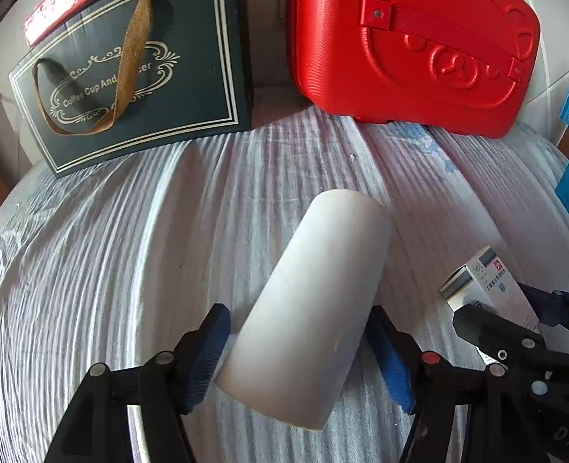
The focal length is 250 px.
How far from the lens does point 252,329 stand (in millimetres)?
79

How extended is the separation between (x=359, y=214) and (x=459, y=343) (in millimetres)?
96

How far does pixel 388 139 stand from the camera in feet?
0.721

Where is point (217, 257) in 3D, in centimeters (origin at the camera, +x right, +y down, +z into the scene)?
(-4.0, 1.5, 14.2)

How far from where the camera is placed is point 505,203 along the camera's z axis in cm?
17.0

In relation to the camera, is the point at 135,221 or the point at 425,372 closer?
the point at 425,372

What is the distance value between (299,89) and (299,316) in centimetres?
22.2

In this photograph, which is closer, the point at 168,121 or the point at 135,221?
the point at 135,221

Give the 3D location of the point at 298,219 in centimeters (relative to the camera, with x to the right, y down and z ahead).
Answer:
(0.9, -0.8, 15.9)

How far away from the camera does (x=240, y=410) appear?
0.091m

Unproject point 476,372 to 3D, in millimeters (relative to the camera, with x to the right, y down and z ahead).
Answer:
(68, 49, 57)

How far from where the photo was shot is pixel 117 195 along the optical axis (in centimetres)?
18.2

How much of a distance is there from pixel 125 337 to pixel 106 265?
0.190ft

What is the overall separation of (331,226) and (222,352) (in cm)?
7.8

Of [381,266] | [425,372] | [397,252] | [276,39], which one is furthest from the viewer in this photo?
[276,39]

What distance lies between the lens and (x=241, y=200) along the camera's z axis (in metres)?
0.171

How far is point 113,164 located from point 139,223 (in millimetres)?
112

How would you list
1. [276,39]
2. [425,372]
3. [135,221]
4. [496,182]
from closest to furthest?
[425,372] < [135,221] < [496,182] < [276,39]

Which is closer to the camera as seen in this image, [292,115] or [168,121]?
[168,121]

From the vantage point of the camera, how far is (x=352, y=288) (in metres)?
0.088

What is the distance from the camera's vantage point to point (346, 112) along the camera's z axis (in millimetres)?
217

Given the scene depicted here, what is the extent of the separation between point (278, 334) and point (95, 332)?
0.125 metres

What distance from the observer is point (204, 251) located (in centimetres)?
14.5
